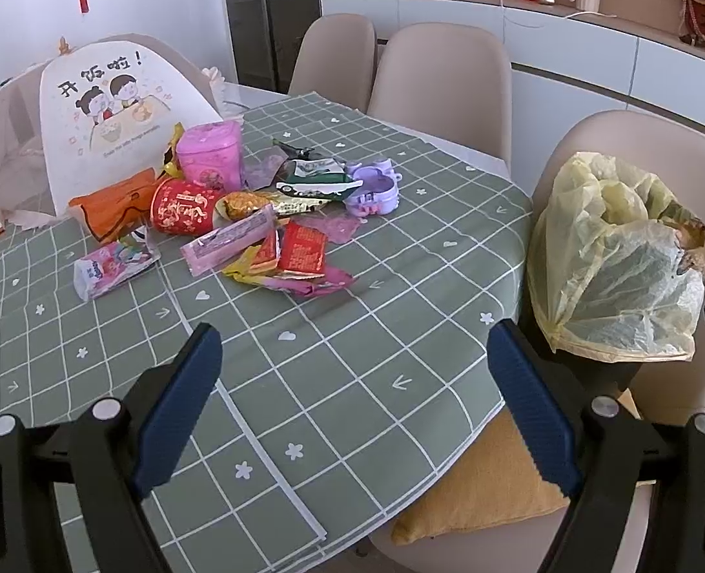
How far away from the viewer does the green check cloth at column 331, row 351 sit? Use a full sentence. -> The green check cloth at column 331, row 351 is at a depth of 33 centimetres.
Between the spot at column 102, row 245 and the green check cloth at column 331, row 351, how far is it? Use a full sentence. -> The green check cloth at column 331, row 351 and the spot at column 102, row 245 sit about 35 centimetres from each other.
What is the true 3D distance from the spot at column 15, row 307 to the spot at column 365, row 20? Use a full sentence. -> The vector from the spot at column 15, row 307 to the spot at column 365, row 20 has a length of 125 centimetres.
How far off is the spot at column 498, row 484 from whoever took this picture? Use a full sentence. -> The range from the camera to the spot at column 498, row 484 is 44 centimetres.
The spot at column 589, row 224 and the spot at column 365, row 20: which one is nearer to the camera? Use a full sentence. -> In the comparison between the spot at column 589, row 224 and the spot at column 365, row 20, the closer to the camera is the spot at column 589, row 224.
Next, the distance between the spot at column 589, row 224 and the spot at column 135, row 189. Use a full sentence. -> The Euclidean distance from the spot at column 589, row 224 to the spot at column 135, row 189 measures 53 centimetres.
